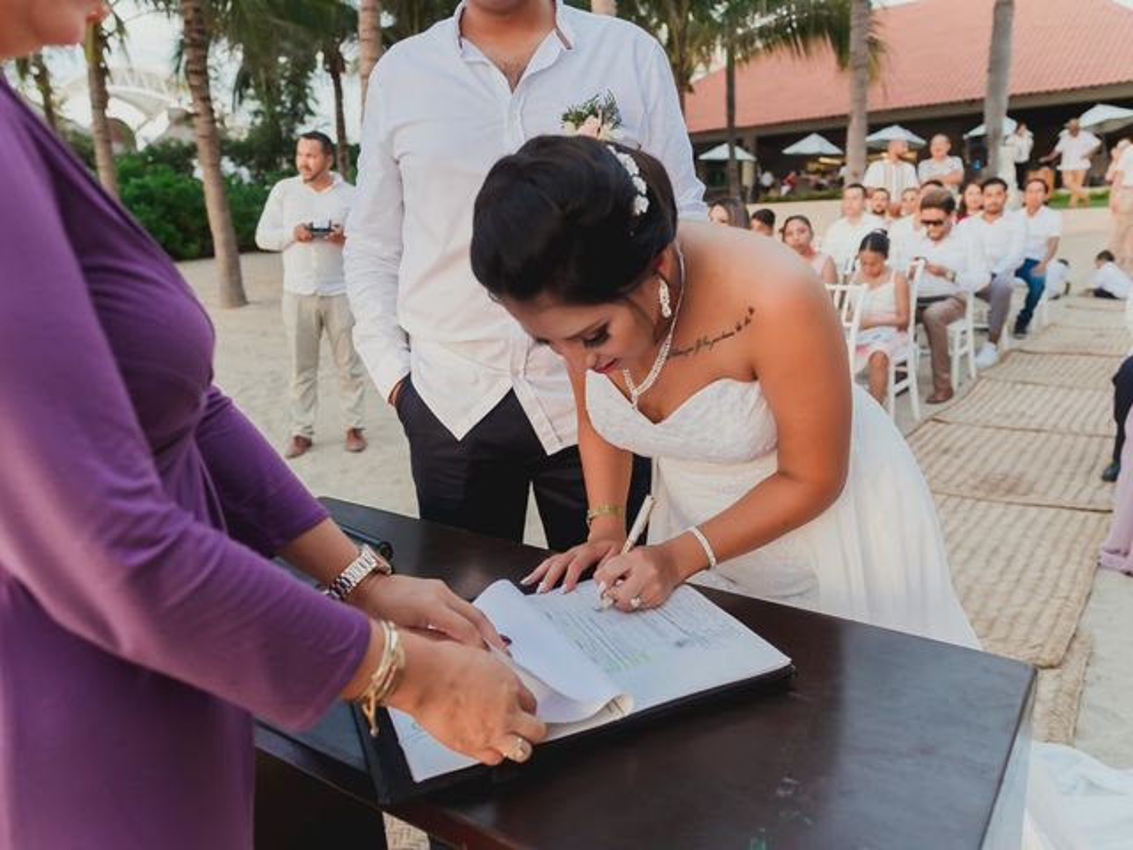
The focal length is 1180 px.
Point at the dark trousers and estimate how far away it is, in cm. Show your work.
Pixel: (498, 473)
Edges: (409, 443), (632, 510)
Span in the image = √((632 − 409)² + (510 − 443)²) = 233 px
True span ≈ 38.4 cm
Distance = focal length × true span / span in the image = 1180 × 38.4 / 233 = 194.5 cm
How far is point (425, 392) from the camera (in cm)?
192.5
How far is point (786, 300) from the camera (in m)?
1.52
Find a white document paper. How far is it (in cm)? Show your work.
Pixel: (602, 659)
Edges: (390, 712), (751, 631)
Span in the image = √((751 − 390)² + (712 − 631)²) = 370 px
True span ≈ 40.9 cm
Distance = focal length × true span / span in the image = 1180 × 40.9 / 370 = 130.4 cm
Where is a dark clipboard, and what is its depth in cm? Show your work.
Pixel: (544, 753)
Edges: (370, 774), (788, 686)
Span in the image = √((788 − 370)² + (774 − 686)²) = 427 px
True span ≈ 43.1 cm
Distance = focal length × true span / span in the image = 1180 × 43.1 / 427 = 119.1 cm
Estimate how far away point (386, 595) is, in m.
1.30
